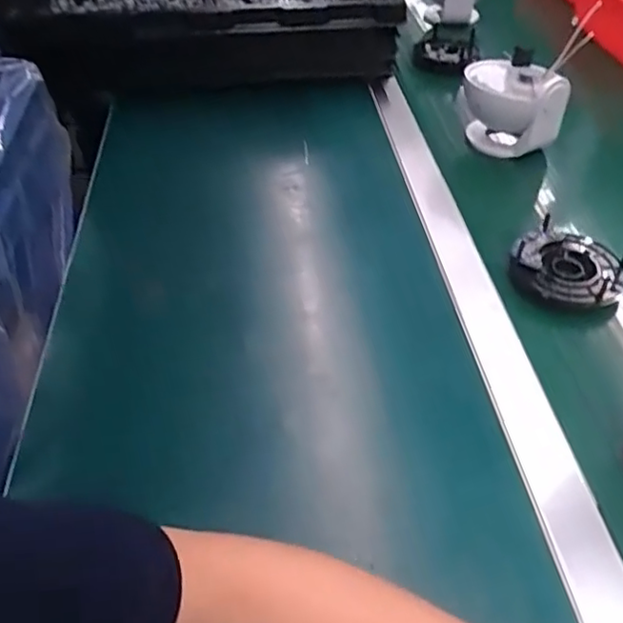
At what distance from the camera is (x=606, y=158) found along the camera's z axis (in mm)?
1078

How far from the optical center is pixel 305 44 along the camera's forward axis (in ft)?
2.619

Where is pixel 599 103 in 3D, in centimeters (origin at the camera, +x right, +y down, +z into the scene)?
(45.5, -32.9, 97.4)

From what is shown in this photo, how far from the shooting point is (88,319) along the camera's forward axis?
560 mm

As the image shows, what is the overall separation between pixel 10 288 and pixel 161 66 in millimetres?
436

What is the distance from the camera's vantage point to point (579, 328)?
0.561 meters

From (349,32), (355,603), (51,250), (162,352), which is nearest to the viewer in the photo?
(355,603)

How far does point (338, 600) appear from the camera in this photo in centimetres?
31.0

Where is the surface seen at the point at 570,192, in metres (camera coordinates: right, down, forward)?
(0.493, -0.226, 1.178)

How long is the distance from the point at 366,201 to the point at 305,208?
70mm

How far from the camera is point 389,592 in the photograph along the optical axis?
0.307 meters

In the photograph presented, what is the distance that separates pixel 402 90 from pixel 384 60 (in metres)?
0.061

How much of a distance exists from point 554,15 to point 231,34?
0.774 metres

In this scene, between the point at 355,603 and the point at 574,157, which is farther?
the point at 574,157

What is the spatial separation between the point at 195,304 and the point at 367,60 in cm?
45.6

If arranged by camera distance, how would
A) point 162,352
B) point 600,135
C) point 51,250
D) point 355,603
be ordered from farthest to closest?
point 600,135, point 51,250, point 162,352, point 355,603

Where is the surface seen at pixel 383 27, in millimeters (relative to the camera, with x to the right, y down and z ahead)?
(92, -363, 789)

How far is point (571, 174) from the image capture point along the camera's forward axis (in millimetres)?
1142

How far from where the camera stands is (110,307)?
0.563 metres

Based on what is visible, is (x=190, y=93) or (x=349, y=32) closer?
(x=349, y=32)

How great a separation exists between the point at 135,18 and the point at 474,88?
17.07 inches

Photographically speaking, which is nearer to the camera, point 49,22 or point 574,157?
point 49,22

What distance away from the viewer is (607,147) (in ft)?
3.472
